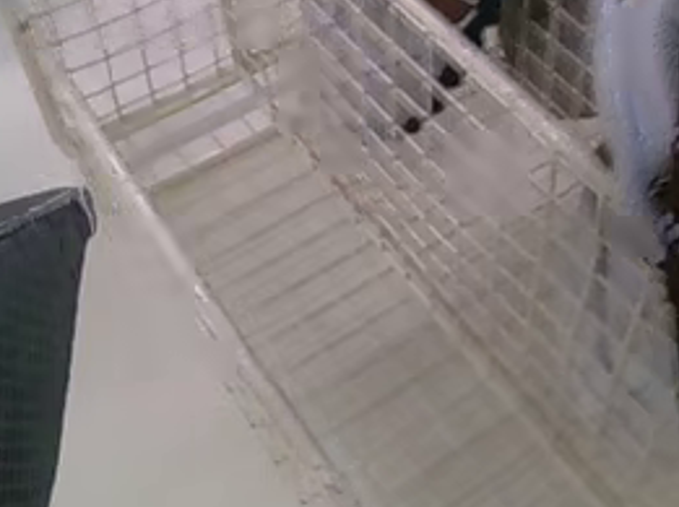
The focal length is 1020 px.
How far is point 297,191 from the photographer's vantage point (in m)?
0.362

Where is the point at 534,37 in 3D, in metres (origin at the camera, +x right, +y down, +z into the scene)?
(0.057, -0.064, 0.291)

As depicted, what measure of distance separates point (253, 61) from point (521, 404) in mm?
171

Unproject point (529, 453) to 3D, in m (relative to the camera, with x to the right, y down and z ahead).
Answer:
(0.056, 0.058, 0.298)

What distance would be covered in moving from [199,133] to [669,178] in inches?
10.67

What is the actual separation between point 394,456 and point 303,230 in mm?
89

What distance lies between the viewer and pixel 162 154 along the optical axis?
0.376 metres

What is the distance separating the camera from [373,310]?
330 mm

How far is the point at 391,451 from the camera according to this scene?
0.301m

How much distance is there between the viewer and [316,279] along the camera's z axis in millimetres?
339

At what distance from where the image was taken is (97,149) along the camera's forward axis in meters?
0.240

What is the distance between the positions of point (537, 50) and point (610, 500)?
0.429ft

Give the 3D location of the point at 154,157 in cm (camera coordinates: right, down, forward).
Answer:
(-6.8, -3.6, 37.5)

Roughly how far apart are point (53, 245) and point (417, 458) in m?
0.219

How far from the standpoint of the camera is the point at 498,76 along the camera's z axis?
0.187m

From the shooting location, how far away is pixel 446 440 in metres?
0.302

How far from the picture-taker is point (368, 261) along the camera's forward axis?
1.122 ft
